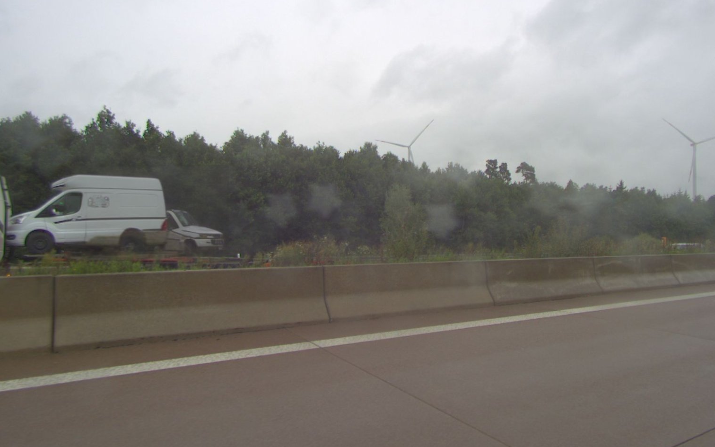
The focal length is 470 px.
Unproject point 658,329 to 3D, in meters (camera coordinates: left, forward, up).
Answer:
(-4.25, 6.73, -1.45)

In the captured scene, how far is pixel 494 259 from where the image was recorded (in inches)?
361

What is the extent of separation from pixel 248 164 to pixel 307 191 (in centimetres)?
801

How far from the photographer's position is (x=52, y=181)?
14.8m

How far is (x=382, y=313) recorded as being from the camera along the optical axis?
294 inches

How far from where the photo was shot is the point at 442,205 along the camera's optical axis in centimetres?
7376

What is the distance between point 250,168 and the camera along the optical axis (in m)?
55.2

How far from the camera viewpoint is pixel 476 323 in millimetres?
6980

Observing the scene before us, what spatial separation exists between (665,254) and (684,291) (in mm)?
2595

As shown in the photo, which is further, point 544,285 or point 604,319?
point 544,285

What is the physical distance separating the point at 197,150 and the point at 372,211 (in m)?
23.7

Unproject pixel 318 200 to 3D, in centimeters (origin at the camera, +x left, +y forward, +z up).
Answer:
(499, 5904, 278)

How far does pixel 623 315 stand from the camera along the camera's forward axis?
779 centimetres

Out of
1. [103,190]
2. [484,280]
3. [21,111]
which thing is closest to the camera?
[484,280]

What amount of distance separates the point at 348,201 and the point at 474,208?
22654mm

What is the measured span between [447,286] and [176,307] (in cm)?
469

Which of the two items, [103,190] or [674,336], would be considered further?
[103,190]

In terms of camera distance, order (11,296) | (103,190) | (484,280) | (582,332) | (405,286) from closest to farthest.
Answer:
1. (11,296)
2. (582,332)
3. (405,286)
4. (484,280)
5. (103,190)

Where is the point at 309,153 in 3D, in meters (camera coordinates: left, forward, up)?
(6.49, 61.72, 8.92)

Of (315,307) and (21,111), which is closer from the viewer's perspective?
(315,307)

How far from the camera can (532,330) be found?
664 cm

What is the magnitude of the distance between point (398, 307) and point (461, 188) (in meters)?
66.1

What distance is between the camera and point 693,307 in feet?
28.2
